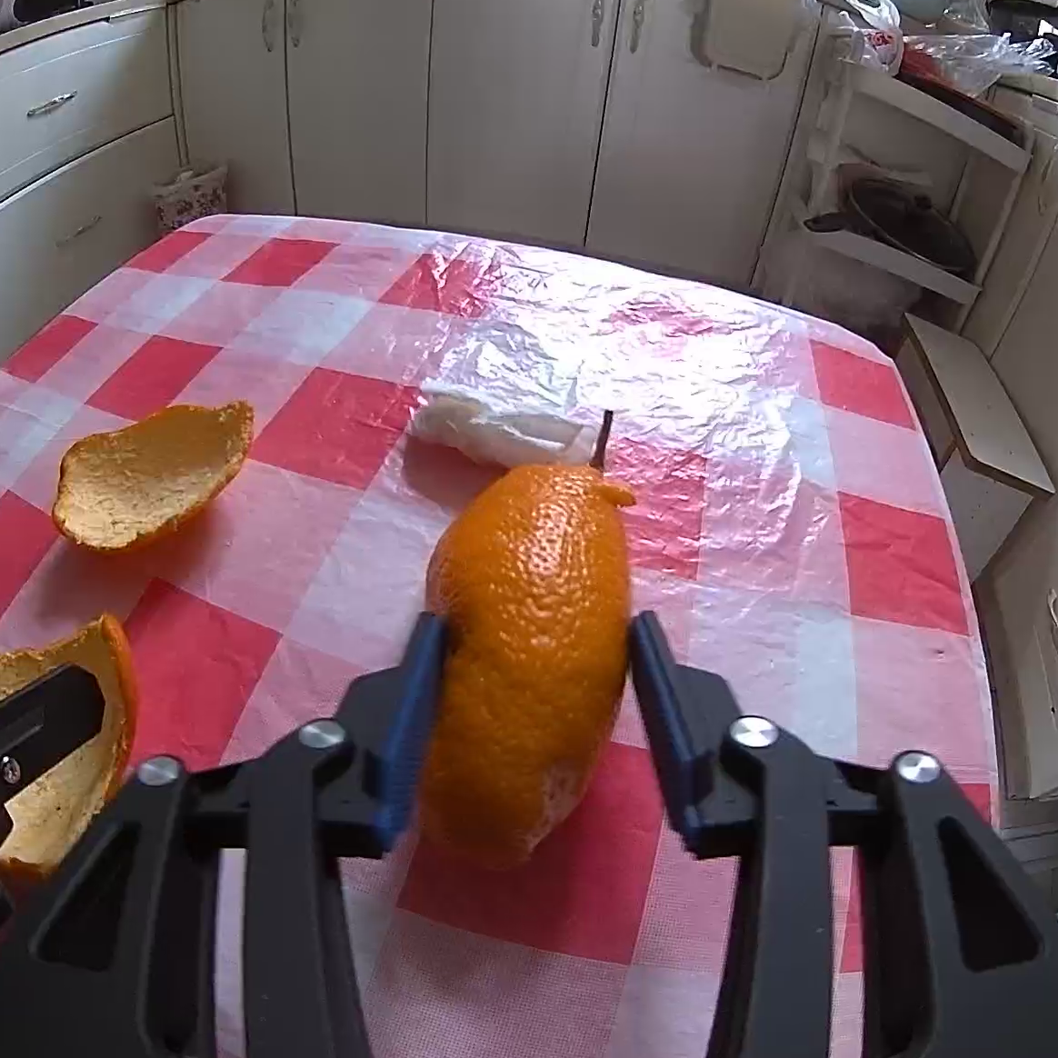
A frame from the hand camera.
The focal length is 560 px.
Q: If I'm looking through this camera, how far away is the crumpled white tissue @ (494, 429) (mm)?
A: I'd say 177 mm.
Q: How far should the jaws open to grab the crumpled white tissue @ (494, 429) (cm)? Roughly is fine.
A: Probably around 2 cm.
